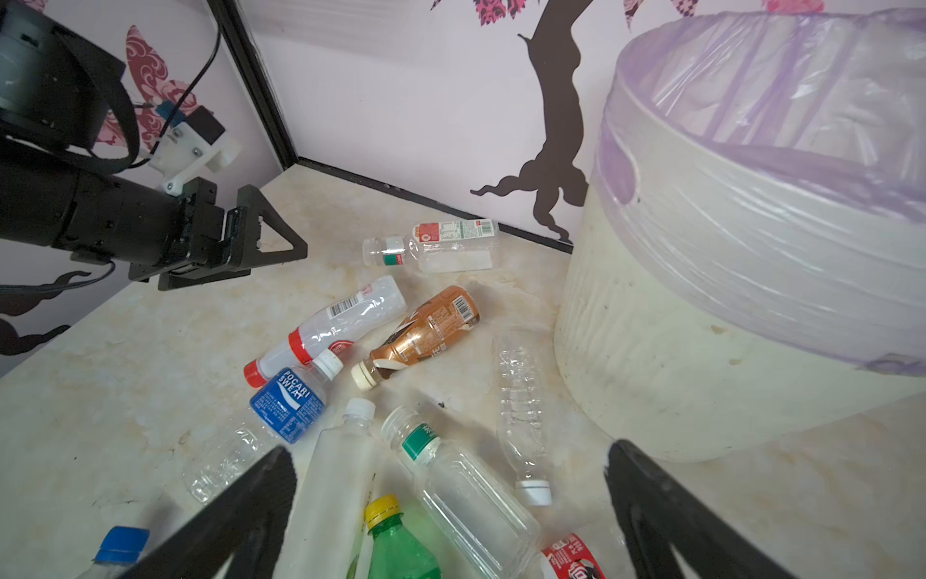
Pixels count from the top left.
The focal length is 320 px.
Q: Before grasping the green bottle at [396, 546], should you move the gripper right? Return a boolean.
A: False
Q: How much lateral travel brings the tool tip in line with the bin at [676, 376]? I need it in cm. Roughly is fine. Positive means right.
A: 16
Q: In tool terms, how much left/right and up/down until the tool tip points at the frosted bottle at [335, 480]? I need it in cm. Roughly is fine. Count right and up as positive.
A: -10, -20
Q: Along the direction of approach, how far does the frosted bottle at [335, 480] lie ahead of the tips? I need it in cm. Roughly is fine.
A: 13
